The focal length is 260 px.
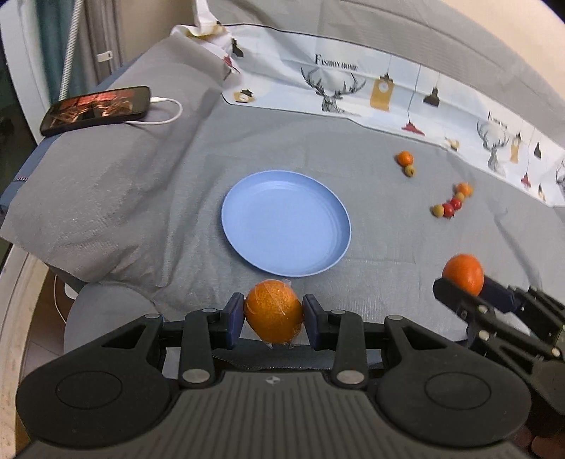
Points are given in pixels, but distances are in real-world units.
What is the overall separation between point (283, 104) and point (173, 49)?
12.80 inches

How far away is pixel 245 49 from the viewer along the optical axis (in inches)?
21.57

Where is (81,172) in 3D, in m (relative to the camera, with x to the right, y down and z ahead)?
(-0.206, -0.067, 0.216)

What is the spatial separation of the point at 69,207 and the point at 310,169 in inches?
15.92

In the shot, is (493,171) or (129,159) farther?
(493,171)

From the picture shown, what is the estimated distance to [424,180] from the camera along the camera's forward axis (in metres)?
0.53

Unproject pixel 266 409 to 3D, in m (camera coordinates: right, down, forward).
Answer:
(-0.002, 0.038, 0.049)

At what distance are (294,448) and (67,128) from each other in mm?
370

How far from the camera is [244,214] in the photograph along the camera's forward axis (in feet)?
1.28

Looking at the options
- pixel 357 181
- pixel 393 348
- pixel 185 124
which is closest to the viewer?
pixel 393 348

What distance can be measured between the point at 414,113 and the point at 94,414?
34.25 inches

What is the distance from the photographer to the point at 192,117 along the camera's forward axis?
0.39 meters

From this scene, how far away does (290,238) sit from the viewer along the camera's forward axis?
1.259ft

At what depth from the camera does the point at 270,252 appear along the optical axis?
0.37 metres

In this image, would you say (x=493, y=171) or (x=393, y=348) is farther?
(x=493, y=171)

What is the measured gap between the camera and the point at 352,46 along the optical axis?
0.54 metres

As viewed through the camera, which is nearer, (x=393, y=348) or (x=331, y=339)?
(x=393, y=348)

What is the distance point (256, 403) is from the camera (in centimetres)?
5.1

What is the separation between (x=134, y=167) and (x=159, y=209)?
83 millimetres

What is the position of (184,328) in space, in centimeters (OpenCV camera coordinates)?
(-3.3, 3.3, 8.6)

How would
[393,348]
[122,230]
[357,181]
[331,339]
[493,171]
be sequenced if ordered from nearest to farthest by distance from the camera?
1. [393,348]
2. [331,339]
3. [122,230]
4. [357,181]
5. [493,171]

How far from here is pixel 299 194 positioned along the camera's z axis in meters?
0.43

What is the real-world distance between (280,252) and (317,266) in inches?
2.21
